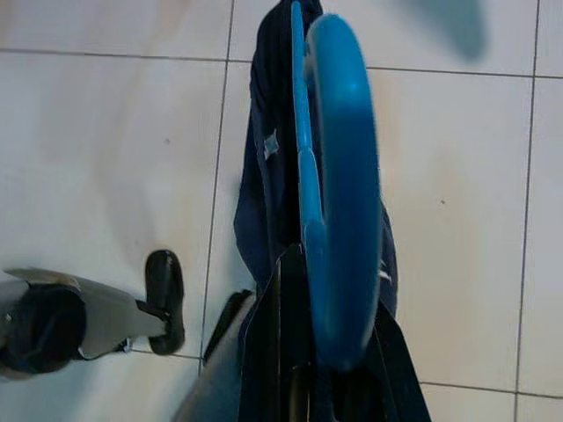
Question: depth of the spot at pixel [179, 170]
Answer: 66.8 cm

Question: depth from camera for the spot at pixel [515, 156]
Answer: 64.1 cm

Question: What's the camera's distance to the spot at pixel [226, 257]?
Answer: 66.6 cm

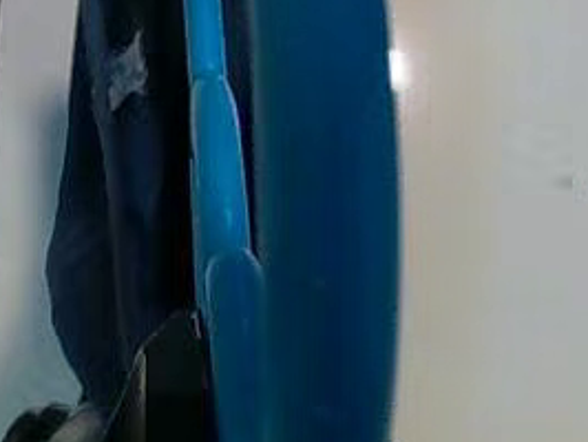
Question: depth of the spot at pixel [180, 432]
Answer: 7.7 cm

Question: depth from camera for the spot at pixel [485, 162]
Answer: 66.8 cm

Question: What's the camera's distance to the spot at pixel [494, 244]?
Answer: 67.4 cm

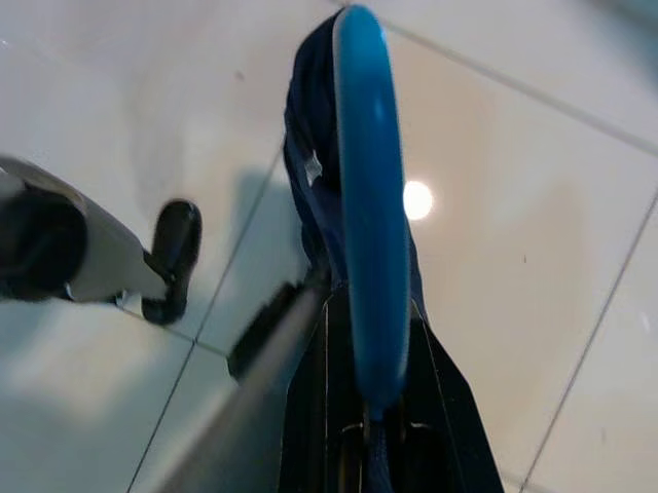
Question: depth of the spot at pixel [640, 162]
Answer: 64.2 cm

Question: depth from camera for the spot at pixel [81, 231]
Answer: 34.4 cm

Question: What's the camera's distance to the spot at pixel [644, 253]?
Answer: 64.9 cm

